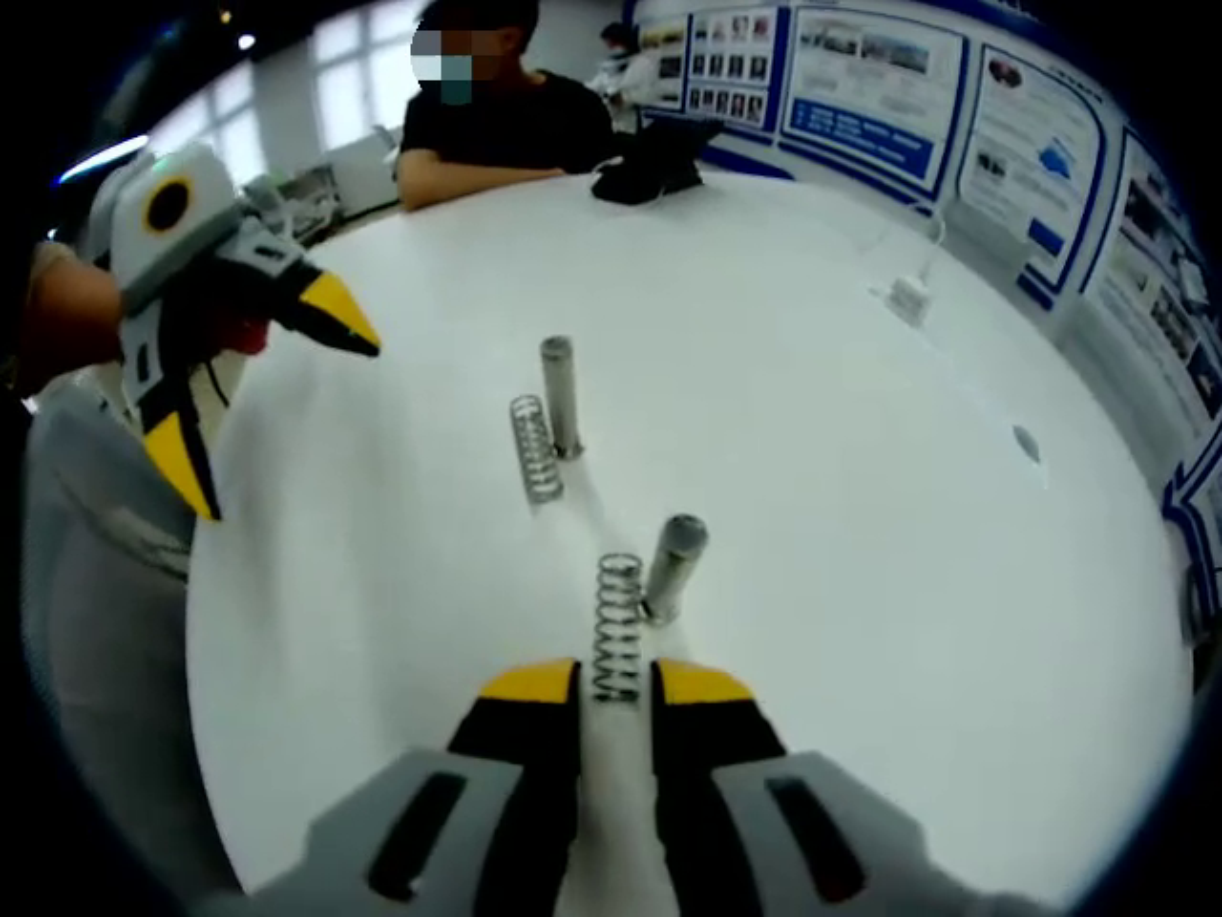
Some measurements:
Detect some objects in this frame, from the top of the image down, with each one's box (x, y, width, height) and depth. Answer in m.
black bag: [592, 118, 130, 86], 0.411 m
white power adapter: [886, 275, 46, 54], 0.267 m
metal cylinder pin: [540, 336, 44, 124], 0.135 m
metal spring: [510, 395, 53, 109], 0.166 m
metal cylinder pin: [642, 514, 66, 113], 0.092 m
metal spring: [592, 554, 51, 149], 0.132 m

